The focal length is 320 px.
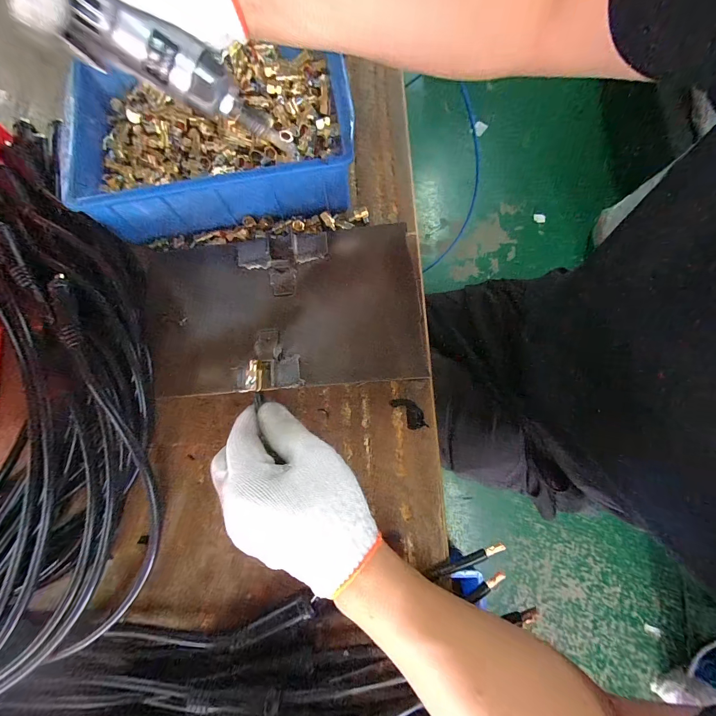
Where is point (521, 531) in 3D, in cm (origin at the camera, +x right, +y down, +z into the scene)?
(51.0, 53.9, 100.2)

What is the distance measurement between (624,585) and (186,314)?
52.68 inches

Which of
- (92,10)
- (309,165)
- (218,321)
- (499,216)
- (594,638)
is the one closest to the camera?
(92,10)

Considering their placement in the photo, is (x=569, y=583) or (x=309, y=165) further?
(x=569, y=583)

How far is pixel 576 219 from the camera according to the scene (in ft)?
3.984

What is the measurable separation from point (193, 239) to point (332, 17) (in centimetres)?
25.6

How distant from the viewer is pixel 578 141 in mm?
1128

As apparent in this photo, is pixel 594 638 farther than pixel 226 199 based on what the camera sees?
Yes

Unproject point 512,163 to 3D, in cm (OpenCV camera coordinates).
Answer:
(58.9, -74.2, 122.6)

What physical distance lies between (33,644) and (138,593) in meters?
0.083

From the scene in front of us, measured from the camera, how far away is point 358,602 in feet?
0.687

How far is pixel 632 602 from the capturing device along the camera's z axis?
0.933 meters

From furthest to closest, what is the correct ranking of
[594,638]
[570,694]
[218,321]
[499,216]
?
[499,216] → [594,638] → [218,321] → [570,694]

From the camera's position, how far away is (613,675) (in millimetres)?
898

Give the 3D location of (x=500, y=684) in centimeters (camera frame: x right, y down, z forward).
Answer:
(9.4, 21.5, 21.2)

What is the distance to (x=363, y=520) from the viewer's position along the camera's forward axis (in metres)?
0.219

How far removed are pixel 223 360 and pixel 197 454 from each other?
10.0 centimetres

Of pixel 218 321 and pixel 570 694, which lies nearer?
pixel 570 694

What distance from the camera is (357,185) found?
0.405 meters

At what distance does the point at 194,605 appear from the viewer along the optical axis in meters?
0.297

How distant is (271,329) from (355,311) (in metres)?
0.092

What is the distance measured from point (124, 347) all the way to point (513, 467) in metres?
0.469

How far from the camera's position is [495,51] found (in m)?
0.268
